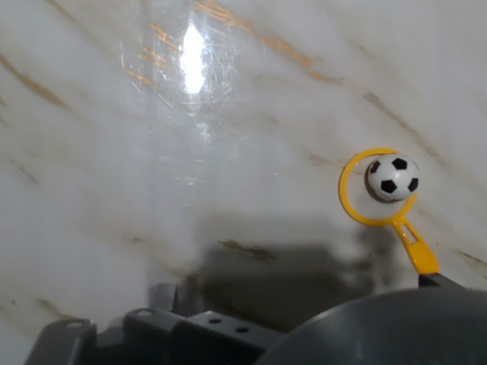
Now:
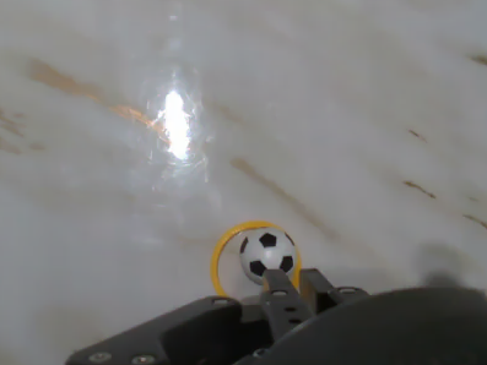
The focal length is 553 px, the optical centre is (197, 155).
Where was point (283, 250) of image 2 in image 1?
[412, 173]
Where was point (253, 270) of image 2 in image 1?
[383, 188]
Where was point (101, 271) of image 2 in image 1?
[245, 180]
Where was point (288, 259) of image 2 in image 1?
[416, 180]
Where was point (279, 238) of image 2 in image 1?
[408, 163]
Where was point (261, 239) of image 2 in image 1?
[394, 162]
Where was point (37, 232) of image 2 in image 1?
[193, 143]
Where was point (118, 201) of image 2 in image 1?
[263, 122]
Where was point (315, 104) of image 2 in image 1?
[443, 51]
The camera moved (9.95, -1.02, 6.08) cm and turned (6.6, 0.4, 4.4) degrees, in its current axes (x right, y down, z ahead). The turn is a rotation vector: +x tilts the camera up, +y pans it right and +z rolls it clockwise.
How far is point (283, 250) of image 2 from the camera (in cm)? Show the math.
Same point in image 1: (412, 173)
Lens distortion: small
Without the rotation = (412, 173) rotated by (-6.6, -0.4, -4.4) degrees = (413, 220)
Shift in x = 413 − 283 = 130 px
Pixels from centre = 413 − 197 = 216 px
Depth = (focal length × move right − pixels from centre × move ahead) / shift = (553 × 9.95 − 216 × 6.08) / 130 = (5502.35 − 1313.28) / 130 = 4189.07 / 130 = 32.2 cm
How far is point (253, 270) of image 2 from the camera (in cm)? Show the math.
Same point in image 1: (383, 188)
Lens distortion: small
Without the rotation = (383, 188) rotated by (-6.6, -0.4, -4.4) degrees = (385, 238)
Shift in x = 385 − 253 = 132 px
Pixels from centre = 385 − 197 = 188 px
Depth = (focal length × move right − pixels from centre × move ahead) / shift = (553 × 9.95 − 188 × 6.08) / 132 = (5502.35 − 1143.04) / 132 = 4359.31 / 132 = 33.0 cm
